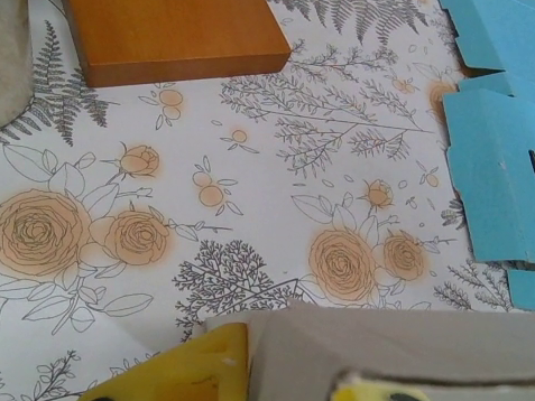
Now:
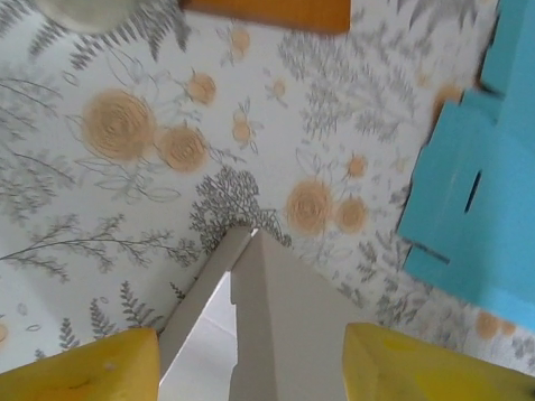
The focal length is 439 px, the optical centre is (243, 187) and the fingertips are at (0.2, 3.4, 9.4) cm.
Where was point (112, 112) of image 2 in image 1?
[27, 217]
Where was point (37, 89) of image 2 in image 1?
out of view
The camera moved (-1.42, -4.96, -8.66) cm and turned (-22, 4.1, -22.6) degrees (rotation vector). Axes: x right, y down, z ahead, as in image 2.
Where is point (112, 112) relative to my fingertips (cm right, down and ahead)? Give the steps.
Match in image 1: (27, 217)
Lens distortion: small
Without the rotation = (27, 217) rotated by (22, -4.1, 22.6) degrees = (6, -61)
Shift in y = -61 - 112 = -173 px
Pixels from centre = -61 - 187 = -248 px
Depth = (focal length × move down - pixels from centre × move ahead) / shift = (439 × (-4.96) - (-248) × (-8.66)) / (-173) = (-2177.44 - 2147.68) / (-173) = -4325.12 / (-173) = 25.0 cm
Right of the camera = (x - centre x) × depth / focal length = (112 - 243) × 25.0 / 439 = -7.5 cm
Down from the camera = (y - centre y) × depth / focal length = (112 - 187) × 25.0 / 439 = -4.3 cm
From the fingertips = (right, down, depth) - fingertips = (-7.5, -4.3, 25.0) - (0.2, 3.4, 9.4) = (-7.7, -7.7, 15.6) cm
Is that point where the fingertips would close? no
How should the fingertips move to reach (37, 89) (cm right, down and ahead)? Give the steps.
Match in image 1: out of view, so can't triangulate
Depth by eye ≈ 23.0 cm
Right of the camera = (x - centre x) × depth / focal length = (37 - 243) × 23.0 / 439 = -10.8 cm
Down from the camera = (y - centre y) × depth / focal length = (89 - 187) × 23.0 / 439 = -5.1 cm
From the fingertips = (right, down, depth) - fingertips = (-10.8, -5.1, 23.0) - (0.2, 3.4, 9.4) = (-11.0, -8.5, 13.6) cm
Is that point where the fingertips would close? no
